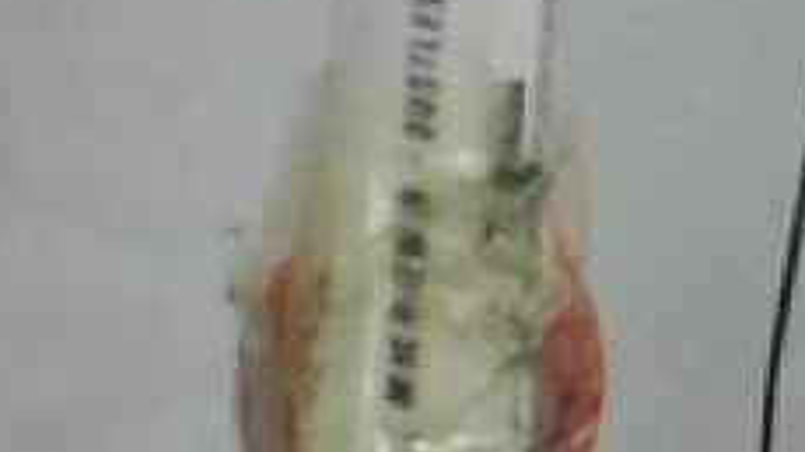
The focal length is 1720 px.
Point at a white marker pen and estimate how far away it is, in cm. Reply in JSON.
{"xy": [439, 166], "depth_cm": 11.0}
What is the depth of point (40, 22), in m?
0.148
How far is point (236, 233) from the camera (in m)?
0.166
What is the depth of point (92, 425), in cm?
16.3
